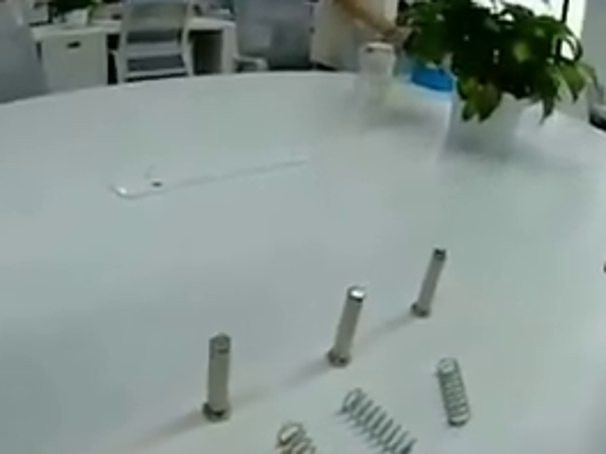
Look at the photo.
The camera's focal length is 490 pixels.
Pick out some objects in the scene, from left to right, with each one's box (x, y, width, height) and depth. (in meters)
1. white desk: [32, 16, 204, 60]; 2.884 m
2. gray chair: [117, 0, 76, 83]; 2.726 m
3. metal pin: [202, 332, 30, 90]; 0.280 m
4. metal pin: [328, 287, 37, 80]; 0.325 m
5. metal spring: [436, 358, 35, 68]; 0.319 m

